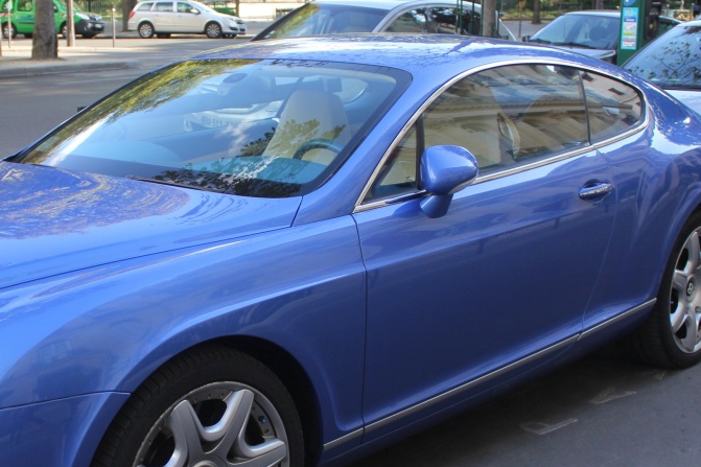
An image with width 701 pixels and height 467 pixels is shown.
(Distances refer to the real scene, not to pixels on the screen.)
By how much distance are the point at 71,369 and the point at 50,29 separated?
84.5 feet

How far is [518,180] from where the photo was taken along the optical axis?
4177 mm

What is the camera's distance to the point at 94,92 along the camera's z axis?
1914 cm

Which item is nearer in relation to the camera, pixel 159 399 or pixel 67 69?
pixel 159 399

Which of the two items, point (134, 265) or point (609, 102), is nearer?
point (134, 265)

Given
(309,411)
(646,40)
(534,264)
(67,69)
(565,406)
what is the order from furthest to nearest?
(67,69)
(646,40)
(565,406)
(534,264)
(309,411)

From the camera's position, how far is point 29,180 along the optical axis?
3.87 metres

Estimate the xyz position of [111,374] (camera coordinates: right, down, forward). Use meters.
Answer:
(-0.60, 0.36, 2.72)

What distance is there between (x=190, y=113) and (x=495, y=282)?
130 centimetres

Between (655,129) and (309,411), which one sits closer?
(309,411)

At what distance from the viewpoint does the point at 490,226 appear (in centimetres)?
396

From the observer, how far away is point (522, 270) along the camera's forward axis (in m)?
4.12

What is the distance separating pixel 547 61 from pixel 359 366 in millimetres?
1852

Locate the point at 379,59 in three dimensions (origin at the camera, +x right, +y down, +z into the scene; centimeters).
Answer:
(11, -66, 420)

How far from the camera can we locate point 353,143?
3.71m

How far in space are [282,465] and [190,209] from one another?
2.75 ft

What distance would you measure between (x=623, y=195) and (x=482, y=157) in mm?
827

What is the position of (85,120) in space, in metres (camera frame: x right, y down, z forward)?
(-1.10, -0.47, 4.51)

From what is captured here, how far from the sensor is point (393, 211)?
12.0 ft

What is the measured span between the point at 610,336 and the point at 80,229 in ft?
8.19

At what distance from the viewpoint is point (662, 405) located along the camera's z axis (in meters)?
4.94

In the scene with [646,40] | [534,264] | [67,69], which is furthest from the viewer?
[67,69]

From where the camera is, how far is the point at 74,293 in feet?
9.20
